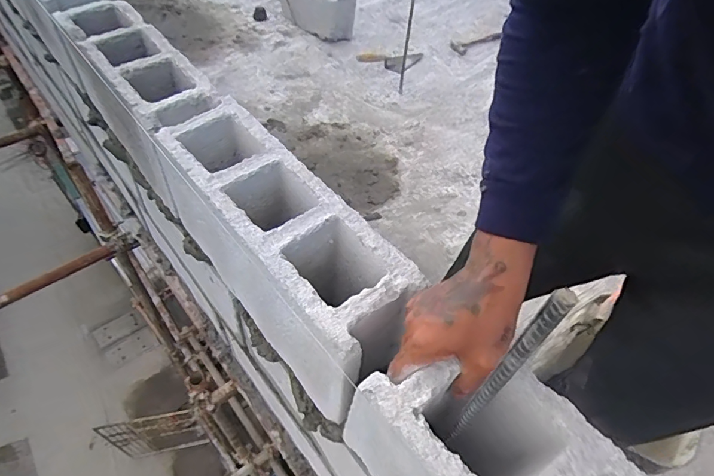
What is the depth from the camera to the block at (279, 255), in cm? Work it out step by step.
Edge pixels: (198, 116), (386, 366)
Real size across the line of sight ≈ 38.2 cm
Size in pixels = √((386 - 198)² + (366 - 116)²) = 313 px
Focal length ≈ 440 px
Distance = focal length × real size / size in pixels = 440 × 38.2 / 313 = 53.7 cm
